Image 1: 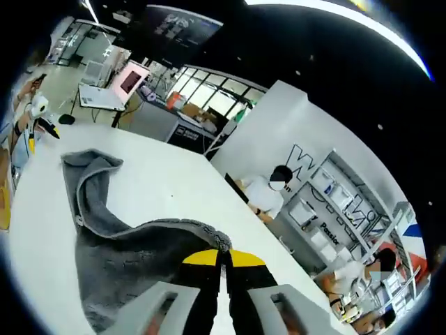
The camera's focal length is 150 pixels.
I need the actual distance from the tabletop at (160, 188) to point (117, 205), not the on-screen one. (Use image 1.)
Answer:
22.0 centimeters
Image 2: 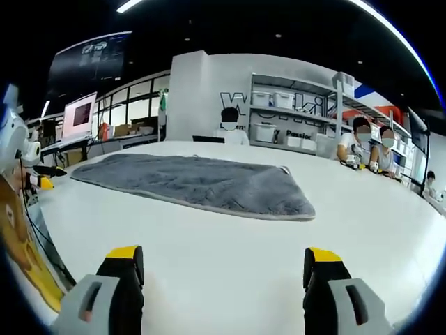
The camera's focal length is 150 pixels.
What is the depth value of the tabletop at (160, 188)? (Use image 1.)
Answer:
55.6 centimeters
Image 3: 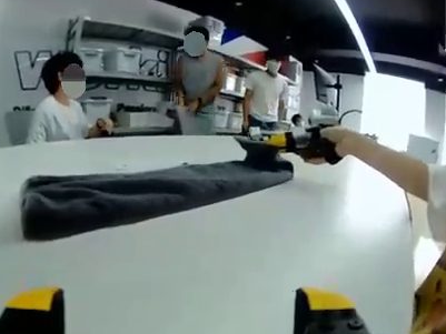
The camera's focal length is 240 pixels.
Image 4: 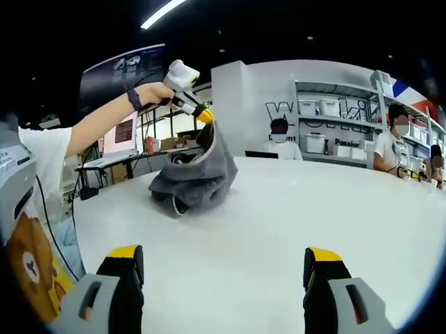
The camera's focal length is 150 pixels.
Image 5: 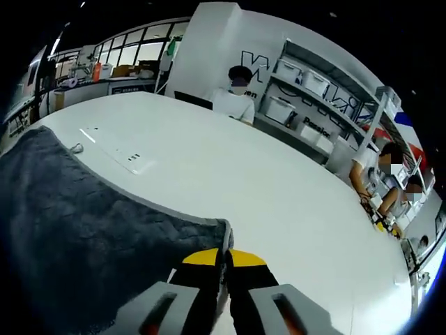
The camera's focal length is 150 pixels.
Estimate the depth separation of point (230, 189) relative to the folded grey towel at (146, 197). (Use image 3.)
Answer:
11.3 centimeters
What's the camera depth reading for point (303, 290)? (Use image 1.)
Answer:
54.0 centimeters
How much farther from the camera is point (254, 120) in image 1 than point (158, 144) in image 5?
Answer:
268.5 centimeters
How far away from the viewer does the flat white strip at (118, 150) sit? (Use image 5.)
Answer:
23.9 centimeters
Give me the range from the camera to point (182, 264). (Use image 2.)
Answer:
12.7 centimeters
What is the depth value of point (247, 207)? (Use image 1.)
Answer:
100.8 centimeters
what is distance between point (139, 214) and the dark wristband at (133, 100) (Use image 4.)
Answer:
29.2 centimeters
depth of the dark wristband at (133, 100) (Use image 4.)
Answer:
28.1 centimeters
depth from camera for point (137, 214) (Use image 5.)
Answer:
13.2 centimeters
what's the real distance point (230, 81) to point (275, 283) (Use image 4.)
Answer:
384.0 centimeters
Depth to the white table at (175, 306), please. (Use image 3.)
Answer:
15.1 centimeters
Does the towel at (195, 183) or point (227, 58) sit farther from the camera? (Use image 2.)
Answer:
Point (227, 58)
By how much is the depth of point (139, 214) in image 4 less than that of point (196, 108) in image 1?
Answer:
257.7 centimeters
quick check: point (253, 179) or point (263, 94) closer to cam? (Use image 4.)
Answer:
Point (253, 179)
